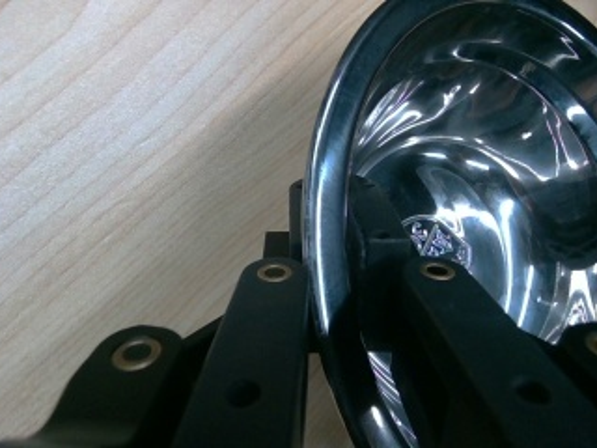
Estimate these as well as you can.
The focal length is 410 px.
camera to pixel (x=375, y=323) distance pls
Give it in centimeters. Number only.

8.2

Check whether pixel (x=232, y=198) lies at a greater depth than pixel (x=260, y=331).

Yes.

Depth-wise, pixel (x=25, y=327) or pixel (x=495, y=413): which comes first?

pixel (x=495, y=413)

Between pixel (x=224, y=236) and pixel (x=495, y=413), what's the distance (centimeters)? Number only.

9.2

